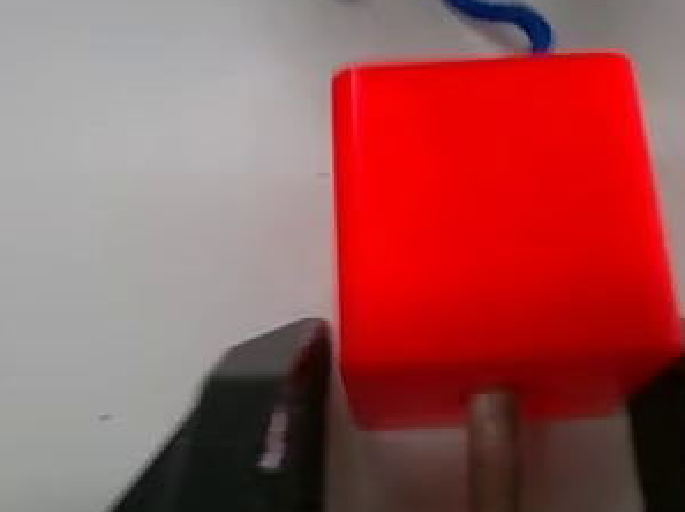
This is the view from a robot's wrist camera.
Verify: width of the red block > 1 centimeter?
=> Yep.
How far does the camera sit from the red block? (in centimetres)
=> About 8.1 centimeters.
